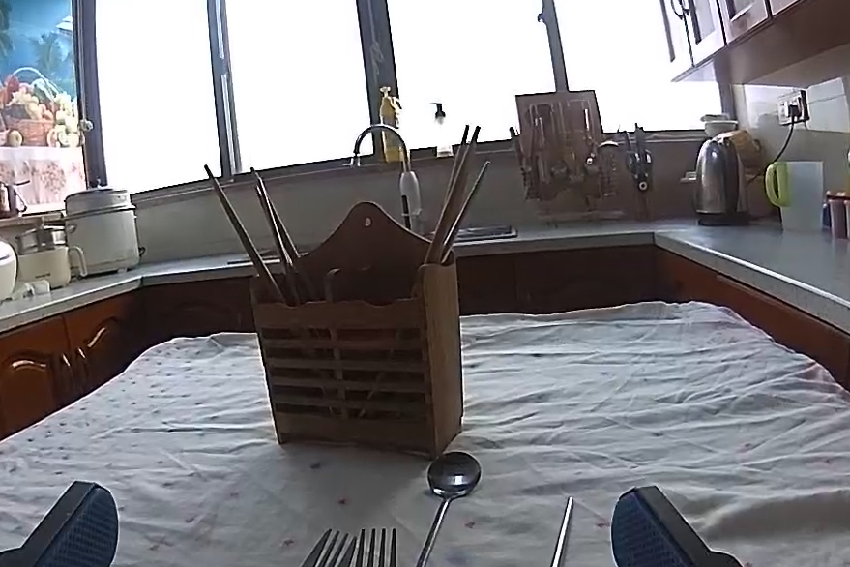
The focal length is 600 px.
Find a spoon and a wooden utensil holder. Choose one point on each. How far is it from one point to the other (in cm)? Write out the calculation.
Spoon: pixel (453, 472), depth ≈ 36.8 cm
Wooden utensil holder: pixel (356, 373), depth ≈ 43.9 cm
Difference across the image ≈ 8.5 cm
Depth difference = 43.9 - 36.8 = 7.1 cm
Total distance = sqrt(difference across the image^2 + depth difference^2) = sqrt(8.5^2 + 7.1^2) = 11.1 cm
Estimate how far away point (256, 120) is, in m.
2.295
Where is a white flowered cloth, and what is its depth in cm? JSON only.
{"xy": [678, 399], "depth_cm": 44.2}
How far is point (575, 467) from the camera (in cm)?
36.9
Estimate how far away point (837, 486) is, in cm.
25.9
